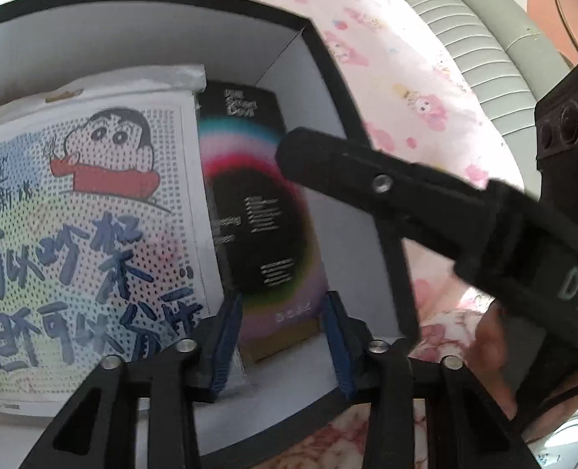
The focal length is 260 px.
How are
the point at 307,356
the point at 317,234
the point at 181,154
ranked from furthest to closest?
the point at 317,234
the point at 307,356
the point at 181,154

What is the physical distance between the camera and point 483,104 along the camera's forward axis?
0.482 m

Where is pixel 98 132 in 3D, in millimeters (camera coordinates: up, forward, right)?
(54, 100, -99)

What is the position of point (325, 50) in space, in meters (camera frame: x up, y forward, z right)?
(0.127, 0.144, 0.027)

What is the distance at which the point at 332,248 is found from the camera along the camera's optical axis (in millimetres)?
175

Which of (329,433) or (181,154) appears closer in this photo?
(181,154)

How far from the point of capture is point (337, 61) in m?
0.309

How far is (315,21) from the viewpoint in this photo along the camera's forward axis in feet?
1.062

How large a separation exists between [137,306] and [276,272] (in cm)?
8.6

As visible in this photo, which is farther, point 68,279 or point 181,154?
point 181,154

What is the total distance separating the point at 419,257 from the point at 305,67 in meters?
0.229

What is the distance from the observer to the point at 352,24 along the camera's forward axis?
0.355m

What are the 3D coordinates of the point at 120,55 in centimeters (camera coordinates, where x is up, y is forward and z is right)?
(11.9, 11.2, -11.0)

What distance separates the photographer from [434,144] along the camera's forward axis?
30.8 centimetres

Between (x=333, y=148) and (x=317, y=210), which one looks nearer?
(x=333, y=148)

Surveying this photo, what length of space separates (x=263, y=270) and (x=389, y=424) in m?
0.117

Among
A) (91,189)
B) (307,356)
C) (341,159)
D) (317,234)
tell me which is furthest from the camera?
(317,234)

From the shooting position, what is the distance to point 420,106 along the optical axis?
0.324m

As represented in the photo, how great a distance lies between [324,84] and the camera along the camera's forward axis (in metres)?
0.153

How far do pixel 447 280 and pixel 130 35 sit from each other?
37.9 cm

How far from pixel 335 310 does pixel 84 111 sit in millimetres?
167

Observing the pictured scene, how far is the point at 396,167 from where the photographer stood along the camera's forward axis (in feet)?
0.214

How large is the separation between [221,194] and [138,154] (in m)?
0.055
